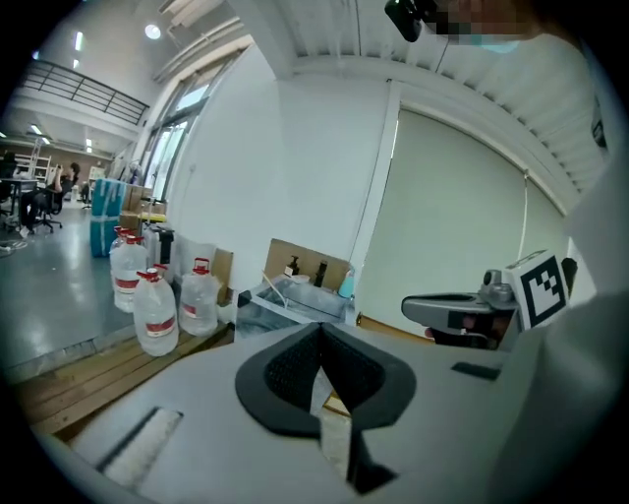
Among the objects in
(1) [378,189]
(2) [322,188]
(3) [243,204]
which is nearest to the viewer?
(1) [378,189]

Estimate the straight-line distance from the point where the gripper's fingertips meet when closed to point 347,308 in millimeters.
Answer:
690

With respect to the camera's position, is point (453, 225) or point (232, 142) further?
point (232, 142)

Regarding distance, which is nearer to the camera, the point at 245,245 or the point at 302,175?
the point at 302,175

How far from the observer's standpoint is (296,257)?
968 mm

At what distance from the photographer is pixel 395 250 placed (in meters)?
1.068

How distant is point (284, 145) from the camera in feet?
3.431

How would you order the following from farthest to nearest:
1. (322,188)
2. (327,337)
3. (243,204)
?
(243,204) → (322,188) → (327,337)

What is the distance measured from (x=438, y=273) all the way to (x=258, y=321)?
132.0cm

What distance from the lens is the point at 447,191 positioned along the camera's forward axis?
0.950 m

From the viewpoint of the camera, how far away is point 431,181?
3.194 feet

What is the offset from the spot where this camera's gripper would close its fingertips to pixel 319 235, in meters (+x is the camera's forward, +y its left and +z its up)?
(0.923, -0.015, 0.165)

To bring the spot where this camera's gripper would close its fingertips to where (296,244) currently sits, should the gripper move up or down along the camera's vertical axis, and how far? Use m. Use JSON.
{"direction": "up", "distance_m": 0.105}

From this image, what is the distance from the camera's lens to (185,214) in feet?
4.240

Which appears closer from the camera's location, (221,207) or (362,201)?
(362,201)

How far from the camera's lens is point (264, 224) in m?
1.108

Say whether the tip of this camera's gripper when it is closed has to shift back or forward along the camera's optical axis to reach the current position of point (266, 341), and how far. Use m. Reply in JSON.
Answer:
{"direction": "back", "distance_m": 0.029}

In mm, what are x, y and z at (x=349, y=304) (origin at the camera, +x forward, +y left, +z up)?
(798, -184, -298)

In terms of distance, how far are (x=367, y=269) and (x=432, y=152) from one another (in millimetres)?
1184

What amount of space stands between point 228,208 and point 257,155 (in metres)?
0.528

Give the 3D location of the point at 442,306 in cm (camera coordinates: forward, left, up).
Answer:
(12.8, -13.8, -6.0)

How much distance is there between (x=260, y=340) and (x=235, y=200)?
4.448 feet

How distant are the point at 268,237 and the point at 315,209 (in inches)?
16.48

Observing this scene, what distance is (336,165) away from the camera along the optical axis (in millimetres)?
985

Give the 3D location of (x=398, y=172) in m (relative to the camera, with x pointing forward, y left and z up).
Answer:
(1.023, -0.658, 0.635)

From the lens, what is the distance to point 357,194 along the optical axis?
973 millimetres

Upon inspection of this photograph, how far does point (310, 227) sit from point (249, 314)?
0.689 m
